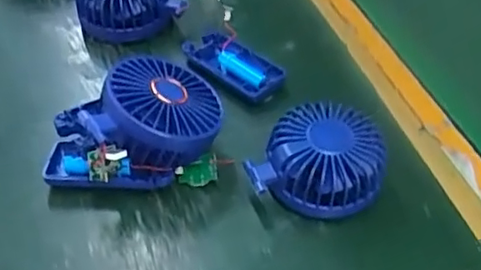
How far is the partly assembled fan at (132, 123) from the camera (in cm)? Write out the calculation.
Endpoints: (54, 121), (222, 121)
Actual size ≈ 12.2 cm
Apparent size = 222 - 54 = 168 px
Focal length ≈ 600 px
Depth = focal length * actual size / apparent size = 600 * 12.2 / 168 = 43.6 cm
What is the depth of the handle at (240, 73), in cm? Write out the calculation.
Endpoints: (187, 42), (271, 96)
Actual size ≈ 8.8 cm
Apparent size = sqrt((271 - 187)^2 + (96 - 42)^2) = 100 px
Depth = focal length * actual size / apparent size = 600 * 8.8 / 100 = 52.8 cm
